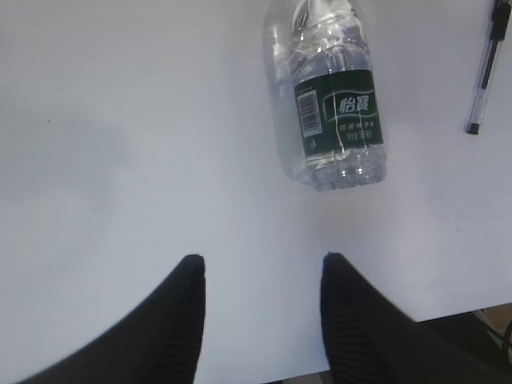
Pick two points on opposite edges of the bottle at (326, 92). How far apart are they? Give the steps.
Actual span ≈ 5.6 cm
Edge pixels: (296, 98), (374, 85)
Span in pixels = √((374 − 296)² + (98 − 85)²) = 79 px
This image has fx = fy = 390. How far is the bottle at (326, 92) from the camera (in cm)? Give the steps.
Distance from the camera = focal length × actual span / span in pixels = 390 × 5.6 / 79 = 27.6 cm
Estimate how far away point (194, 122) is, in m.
0.328
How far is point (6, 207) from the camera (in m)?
0.322
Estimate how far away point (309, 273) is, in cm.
33.3
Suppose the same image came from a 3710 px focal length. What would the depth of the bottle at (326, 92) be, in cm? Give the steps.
Distance from the camera = focal length × actual span / span in pixels = 3710 × 5.6 / 79 = 263.0 cm
